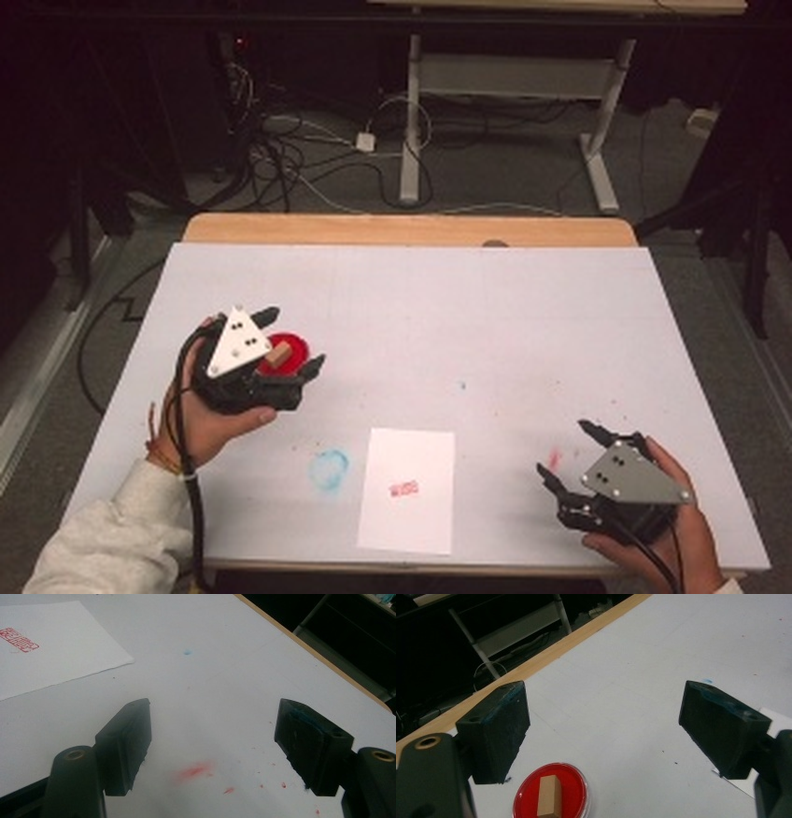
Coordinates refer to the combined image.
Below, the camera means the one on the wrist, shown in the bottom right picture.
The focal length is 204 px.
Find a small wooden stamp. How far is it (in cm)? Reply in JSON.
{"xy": [549, 795], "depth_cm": 18.1}
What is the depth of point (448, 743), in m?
0.06
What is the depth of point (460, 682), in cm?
151.5
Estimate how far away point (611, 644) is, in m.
0.41
